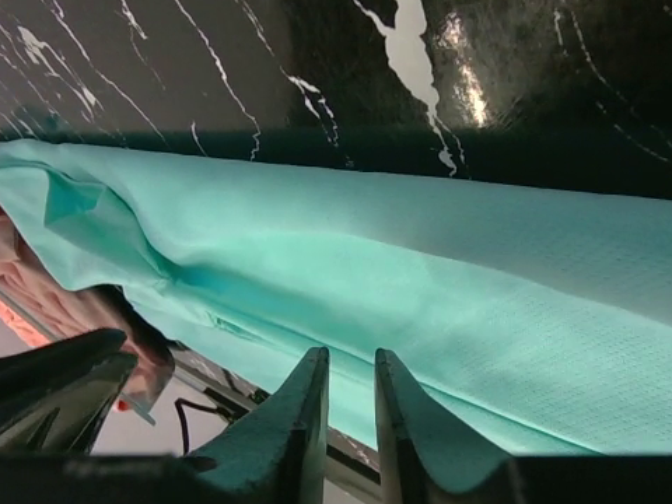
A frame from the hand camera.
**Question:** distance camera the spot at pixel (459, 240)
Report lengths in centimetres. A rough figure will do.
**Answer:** 13 centimetres

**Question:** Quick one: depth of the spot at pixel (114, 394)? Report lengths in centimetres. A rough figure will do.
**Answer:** 25 centimetres

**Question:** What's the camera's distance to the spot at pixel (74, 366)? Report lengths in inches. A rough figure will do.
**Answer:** 9 inches

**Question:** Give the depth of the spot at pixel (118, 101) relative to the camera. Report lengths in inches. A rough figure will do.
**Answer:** 9 inches

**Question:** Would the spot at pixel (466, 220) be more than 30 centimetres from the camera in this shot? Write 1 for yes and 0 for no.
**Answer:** 0

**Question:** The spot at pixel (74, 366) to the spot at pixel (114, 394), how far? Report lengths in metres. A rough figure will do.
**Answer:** 0.02 metres

